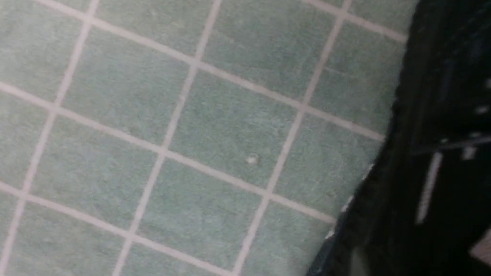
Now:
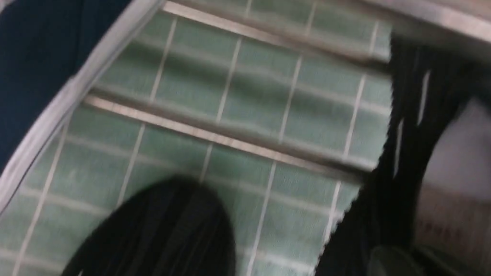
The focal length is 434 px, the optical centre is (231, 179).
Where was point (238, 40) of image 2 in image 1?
out of view
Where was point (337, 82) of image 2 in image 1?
out of view
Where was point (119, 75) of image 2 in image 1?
out of view
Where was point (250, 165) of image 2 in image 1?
out of view
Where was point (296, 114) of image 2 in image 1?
out of view
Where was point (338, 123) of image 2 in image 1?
out of view
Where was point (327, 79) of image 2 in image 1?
out of view
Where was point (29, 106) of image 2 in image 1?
out of view
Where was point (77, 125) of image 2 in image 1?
out of view
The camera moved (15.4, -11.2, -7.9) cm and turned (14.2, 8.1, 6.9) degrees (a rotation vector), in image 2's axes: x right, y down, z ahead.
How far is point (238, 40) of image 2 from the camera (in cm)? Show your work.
Same point in image 1: out of view, so can't triangulate
Depth by eye ≈ 32.4 cm
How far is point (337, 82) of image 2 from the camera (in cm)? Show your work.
Same point in image 1: out of view, so can't triangulate
Depth by eye ≈ 32.4 cm
